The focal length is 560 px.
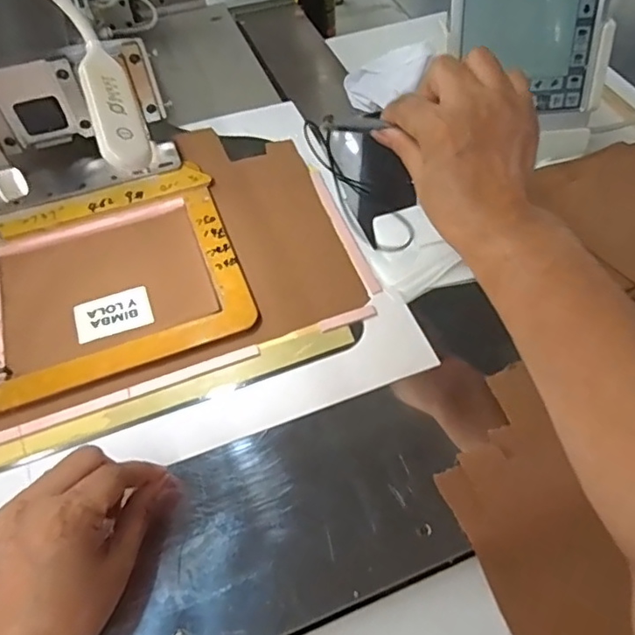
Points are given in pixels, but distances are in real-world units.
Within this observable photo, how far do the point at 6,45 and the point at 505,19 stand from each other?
1.578 ft

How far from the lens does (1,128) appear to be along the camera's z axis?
53.5cm

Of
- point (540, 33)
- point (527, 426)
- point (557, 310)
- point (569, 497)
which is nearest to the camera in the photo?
point (557, 310)

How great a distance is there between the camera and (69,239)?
0.526 metres

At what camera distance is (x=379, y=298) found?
47.1 cm

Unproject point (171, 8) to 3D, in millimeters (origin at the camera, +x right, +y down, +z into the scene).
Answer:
(-179, -383, 714)

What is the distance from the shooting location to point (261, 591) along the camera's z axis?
0.344 m

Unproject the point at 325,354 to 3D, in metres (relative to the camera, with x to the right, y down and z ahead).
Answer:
(0.007, 0.030, 0.444)

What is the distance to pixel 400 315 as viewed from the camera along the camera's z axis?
1.511 feet

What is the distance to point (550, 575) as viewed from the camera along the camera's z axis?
0.337 m

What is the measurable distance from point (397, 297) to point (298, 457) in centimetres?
16.0

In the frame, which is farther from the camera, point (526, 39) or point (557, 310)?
point (526, 39)

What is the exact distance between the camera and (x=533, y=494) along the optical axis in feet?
1.185

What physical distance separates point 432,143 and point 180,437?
264 mm

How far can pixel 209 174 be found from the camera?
56.4 cm

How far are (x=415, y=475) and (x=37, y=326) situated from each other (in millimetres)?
323

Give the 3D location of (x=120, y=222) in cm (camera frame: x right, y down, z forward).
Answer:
(-18.2, -8.8, 53.5)

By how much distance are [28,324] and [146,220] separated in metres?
0.138

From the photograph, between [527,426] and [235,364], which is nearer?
[527,426]

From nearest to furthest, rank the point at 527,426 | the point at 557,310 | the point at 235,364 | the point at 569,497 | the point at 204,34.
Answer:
the point at 557,310
the point at 569,497
the point at 527,426
the point at 235,364
the point at 204,34

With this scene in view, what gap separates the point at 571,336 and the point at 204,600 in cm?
26.8

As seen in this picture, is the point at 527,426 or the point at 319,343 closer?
the point at 527,426

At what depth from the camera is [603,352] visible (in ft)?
0.952
